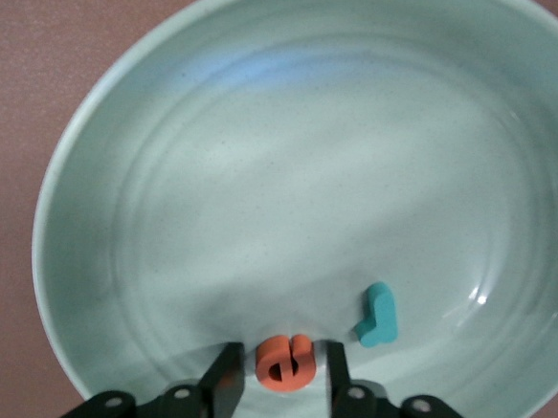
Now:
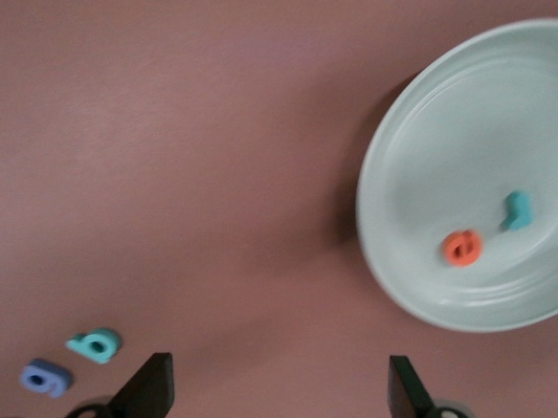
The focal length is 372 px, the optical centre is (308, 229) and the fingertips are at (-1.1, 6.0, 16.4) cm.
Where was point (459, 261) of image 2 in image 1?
[280, 385]
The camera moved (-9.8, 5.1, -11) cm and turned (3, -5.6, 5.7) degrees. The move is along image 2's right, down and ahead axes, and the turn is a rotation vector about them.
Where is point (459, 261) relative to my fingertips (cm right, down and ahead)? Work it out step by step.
Match in image 1: (280, 385)
Lens distortion: small
Corrected for the turn = (280, 385) rotated by (-3, 5.6, -5.7) degrees = (333, 409)
Parallax in y = 409 − 261 = 148 px
Pixels from centre = 409 − 229 = 180 px
Depth = (focal length × move down − pixels from centre × move ahead) / parallax = (372 × 5.1 − 180 × (-11)) / 148 = (1897.2 − (-1980)) / 148 = 3877.2 / 148 = 26.2 cm
Right of the camera = (x − centre x) × depth / focal length = (459 − 308) × 26.2 / 372 = 10.6 cm
Down from the camera = (y − centre y) × depth / focal length = (261 − 229) × 26.2 / 372 = 2.3 cm
Offset = (right, down, depth) − fingertips = (10.6, 2.3, 26.2) − (-1.1, 6.0, 16.4) = (11.7, -3.7, 9.8) cm
Would closing now pinch that exact spot? no
